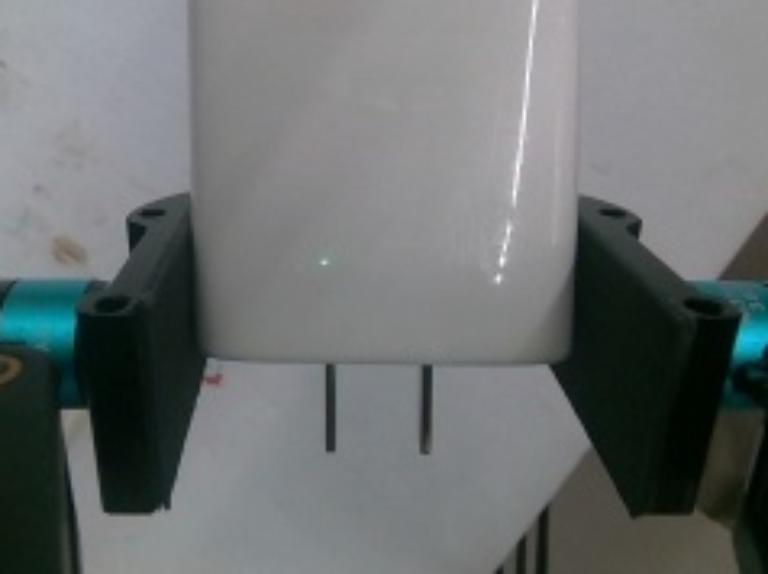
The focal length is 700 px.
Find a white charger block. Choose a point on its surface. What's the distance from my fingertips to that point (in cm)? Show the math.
Where the fingertips would meet: at (373, 285), depth ~ 11.4 cm
White charger block: at (382, 53), depth ~ 9.0 cm
Forward = object depth - fingertip depth = 9.0 - 11.4 = -2.4 cm
Right of the fingertips ~ -0.1 cm
Down from the fingertips ~ -3.1 cm
Straight-line distance = sqrt(forward**2 + right**2 + down**2) = sqrt((-2.4)**2 + (-0.1)**2 + (-3.1)**2) = 3.9 cm
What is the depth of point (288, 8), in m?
0.09
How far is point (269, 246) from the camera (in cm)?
9.4
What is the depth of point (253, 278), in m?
0.09
